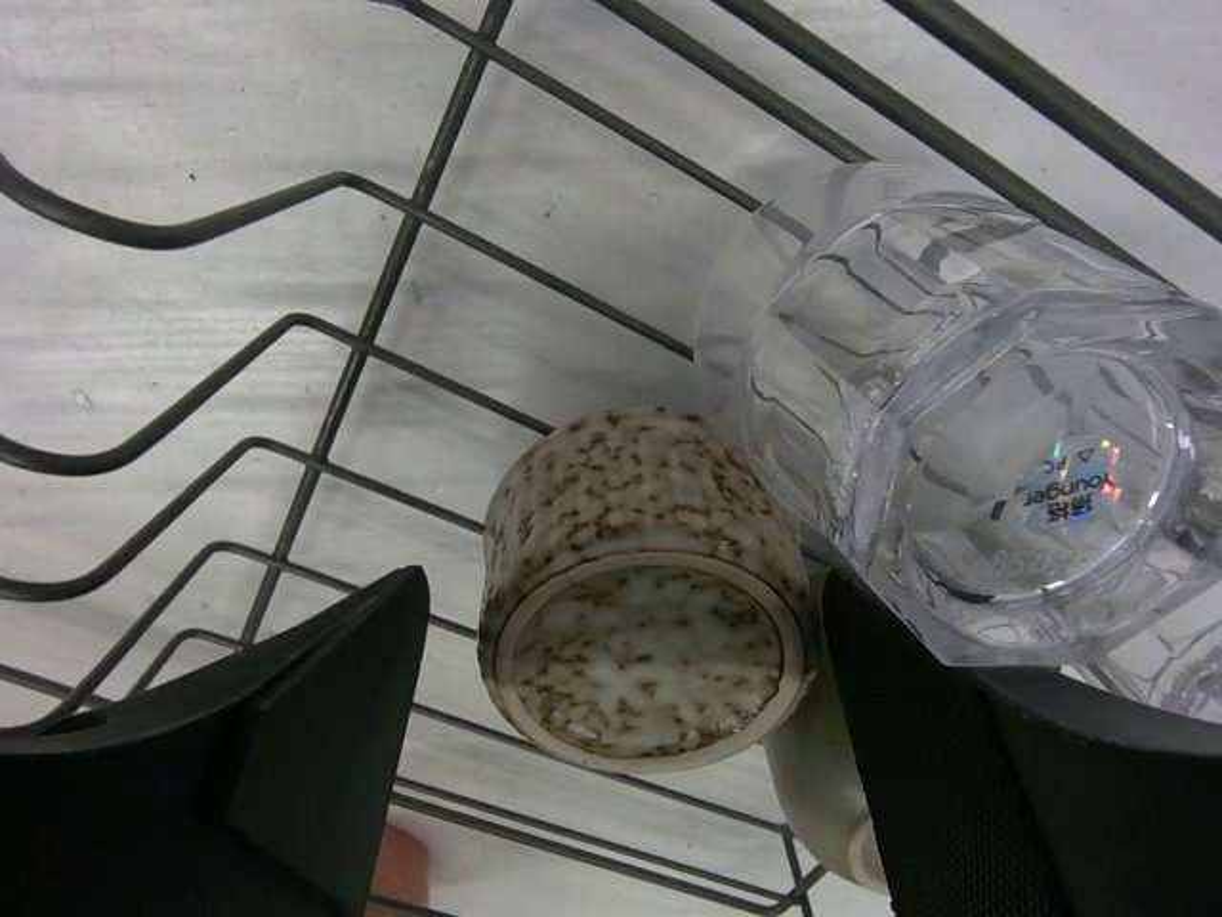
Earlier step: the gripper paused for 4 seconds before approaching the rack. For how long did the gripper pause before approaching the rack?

The gripper paused for 4 seconds.

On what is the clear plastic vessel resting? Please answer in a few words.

On a dark wire rack

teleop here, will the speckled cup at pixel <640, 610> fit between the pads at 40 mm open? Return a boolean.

false

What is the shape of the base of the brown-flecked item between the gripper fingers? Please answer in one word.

Round

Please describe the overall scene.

A dark wire rack stands on a pale grey surface and holds several upturned vessels, including a white one with brown speckles and a transparent faceted one. Two black gripper fingers extend from the lower part of the view, on either side of the speckled vessel. Part of an orange-red object is visible near the lower left.

